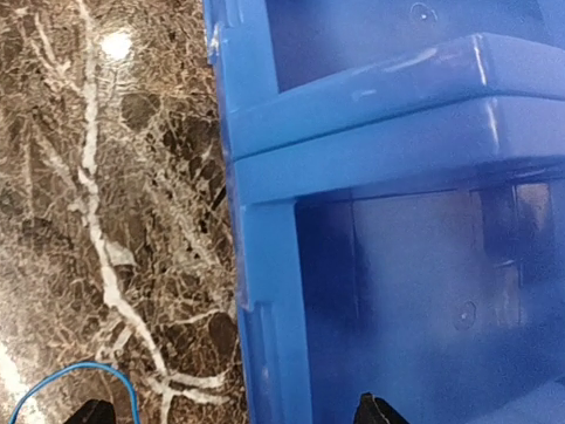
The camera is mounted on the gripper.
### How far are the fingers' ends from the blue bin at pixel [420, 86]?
Approx. 3.4 inches.

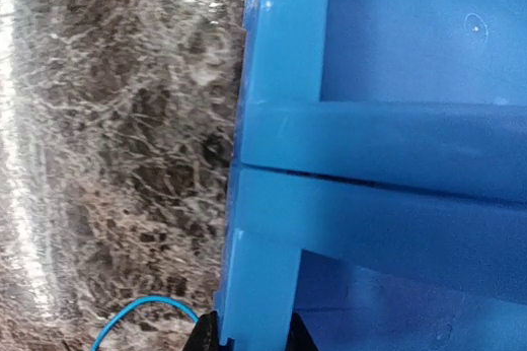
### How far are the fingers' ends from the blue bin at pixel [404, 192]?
Approx. 2.8 inches.

